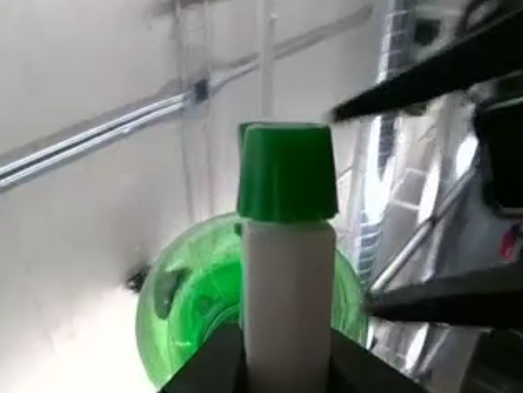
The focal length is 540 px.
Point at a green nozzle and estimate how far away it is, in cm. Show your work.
Location: (285, 174)
Edge pixels: (287, 124), (287, 222)
Size in the image = 222 - 124 = 98 px
True size ≈ 1.5 cm
Depth = focal length * true size / size in the image = 540 * 1.5 / 98 = 8.3 cm
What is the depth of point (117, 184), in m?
2.253
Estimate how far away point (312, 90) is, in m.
2.993
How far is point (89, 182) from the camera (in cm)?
214.1
